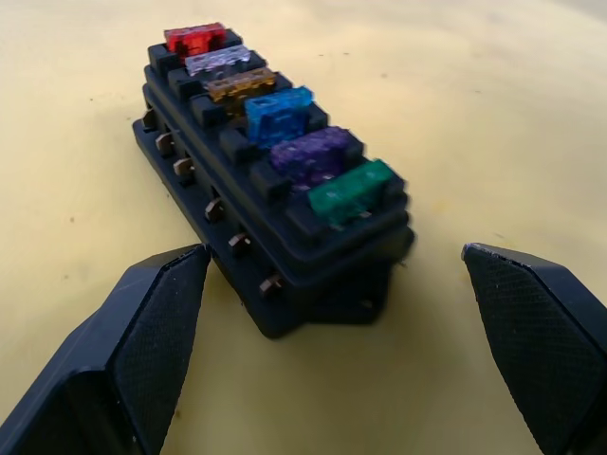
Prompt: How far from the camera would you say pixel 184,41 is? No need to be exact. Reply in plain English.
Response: The distance from the camera to pixel 184,41 is 0.13 m.

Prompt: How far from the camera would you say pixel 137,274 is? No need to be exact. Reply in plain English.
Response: The distance from the camera to pixel 137,274 is 0.07 m.

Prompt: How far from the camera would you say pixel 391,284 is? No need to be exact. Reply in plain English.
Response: The distance from the camera to pixel 391,284 is 0.11 m.

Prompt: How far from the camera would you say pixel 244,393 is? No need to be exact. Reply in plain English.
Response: The distance from the camera to pixel 244,393 is 0.09 m.

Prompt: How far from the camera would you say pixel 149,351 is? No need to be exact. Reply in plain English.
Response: The distance from the camera to pixel 149,351 is 0.07 m.

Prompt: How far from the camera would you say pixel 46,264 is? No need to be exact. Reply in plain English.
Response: The distance from the camera to pixel 46,264 is 0.11 m.

